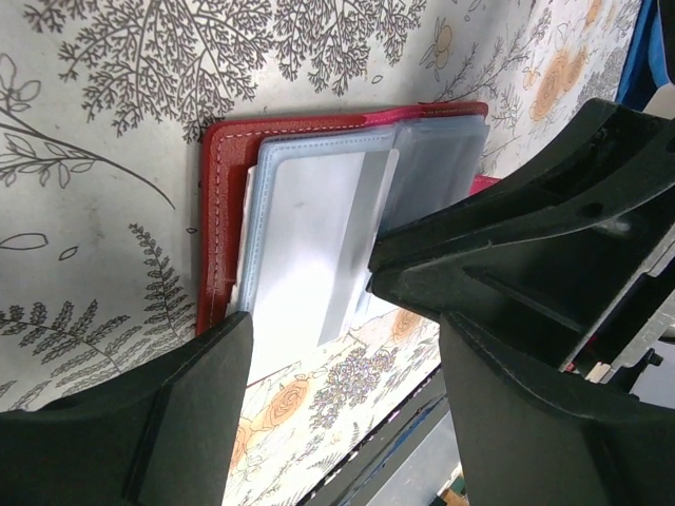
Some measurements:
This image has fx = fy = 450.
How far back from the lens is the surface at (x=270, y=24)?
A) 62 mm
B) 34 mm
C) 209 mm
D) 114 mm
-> D)
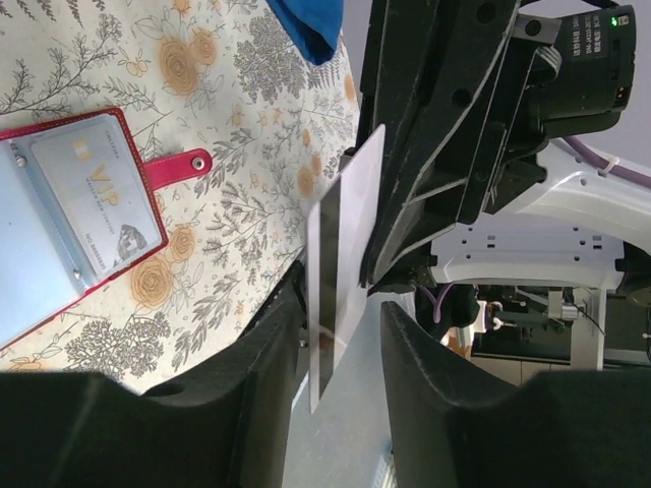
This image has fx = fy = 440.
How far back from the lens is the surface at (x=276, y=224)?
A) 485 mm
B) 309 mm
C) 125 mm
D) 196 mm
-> A)
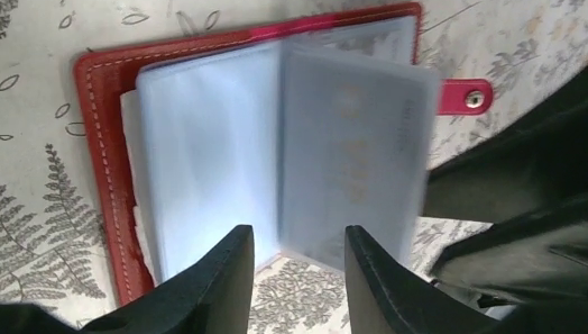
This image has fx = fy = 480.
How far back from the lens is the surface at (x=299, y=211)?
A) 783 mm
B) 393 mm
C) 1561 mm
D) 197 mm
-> D)
